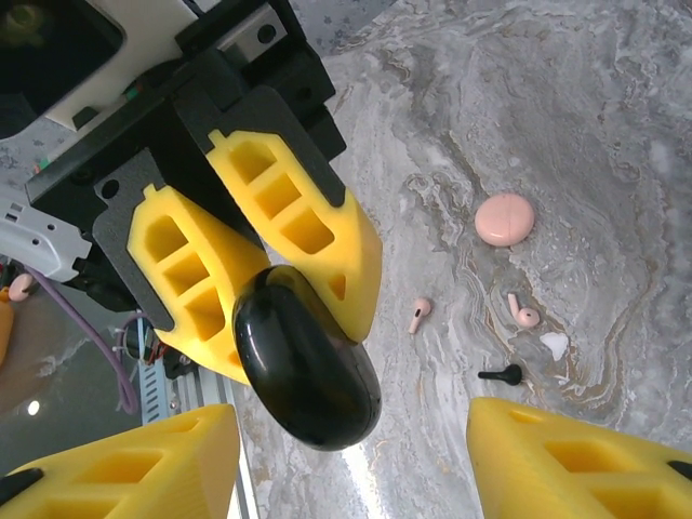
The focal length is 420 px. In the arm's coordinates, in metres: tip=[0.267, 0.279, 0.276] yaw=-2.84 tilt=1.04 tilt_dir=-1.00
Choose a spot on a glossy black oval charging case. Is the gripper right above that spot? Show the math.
Glossy black oval charging case: pixel (314, 377)
Where the gripper would land: (352, 419)
Gap right in the image ≈ -0.004 m
Gap up in the image ≈ 0.008 m
Image right, in the arm's axes = (cos(yaw), sin(yaw)) = (cos(-2.84), sin(-2.84)) = (-0.955, -0.297)
Image up, in the arm's axes = (-sin(yaw), cos(yaw)) = (0.297, -0.955)
Move = gap right × image right + gap up × image up = -0.004 × (-0.955, -0.297) + 0.008 × (0.297, -0.955) = (0.006, -0.006) m
New position = tip + move = (0.267, 0.279) + (0.006, -0.006) = (0.273, 0.273) m
Length of the move = √(0.006² + (-0.006)²) = 0.008 m
Lined up (within 0.02 m)? 0.008 < 0.02, so yes
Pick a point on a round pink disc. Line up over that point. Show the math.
Round pink disc: pixel (505, 215)
Where the gripper would land: (352, 419)
Gap right in the image ≈ 0.040 m
Gap up in the image ≈ 0.200 m
Image right, in the arm's axes = (cos(yaw), sin(yaw)) = (cos(-2.84), sin(-2.84)) = (-0.955, -0.297)
Image up, in the arm's axes = (-sin(yaw), cos(yaw)) = (0.297, -0.955)
Move = gap right × image right + gap up × image up = 0.040 × (-0.955, -0.297) + 0.200 × (0.297, -0.955) = (0.021, -0.203) m
New position = tip + move = (0.267, 0.279) + (0.021, -0.203) = (0.288, 0.076) m
Length of the move = √(0.021² + (-0.203)²) = 0.204 m
Already lined up (within 0.02 m)? 0.204 ≥ 0.02, so no
